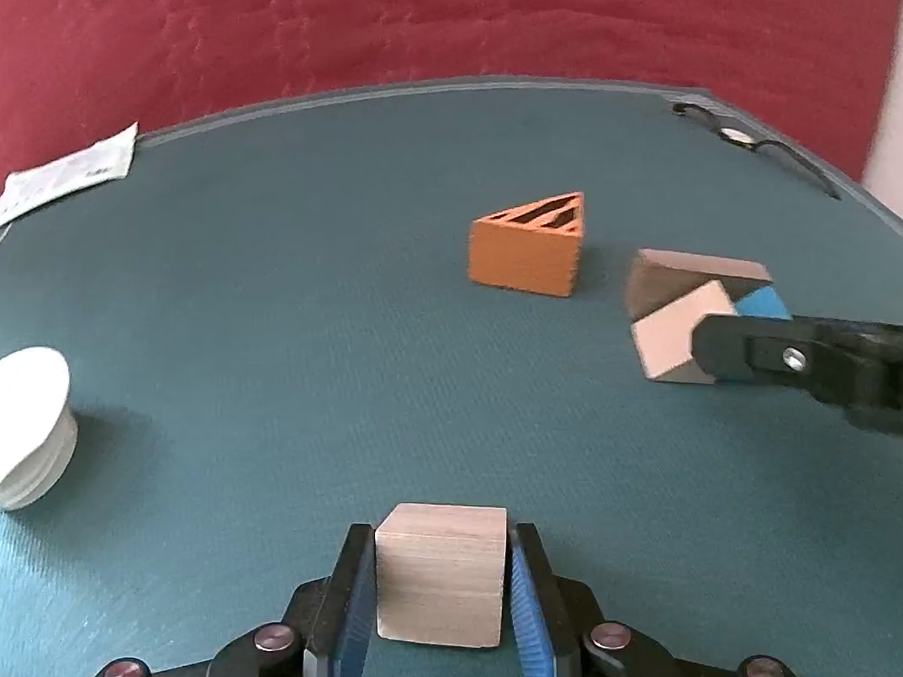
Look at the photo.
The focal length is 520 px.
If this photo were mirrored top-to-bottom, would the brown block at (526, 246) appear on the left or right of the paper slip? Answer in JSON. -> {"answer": "right"}
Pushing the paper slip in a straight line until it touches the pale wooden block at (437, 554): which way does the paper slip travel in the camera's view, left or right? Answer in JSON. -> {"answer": "right"}
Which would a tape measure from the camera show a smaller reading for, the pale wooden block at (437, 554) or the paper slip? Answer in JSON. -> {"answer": "the pale wooden block"}
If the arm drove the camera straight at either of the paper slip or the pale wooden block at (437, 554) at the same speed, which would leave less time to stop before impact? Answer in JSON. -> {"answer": "the pale wooden block"}
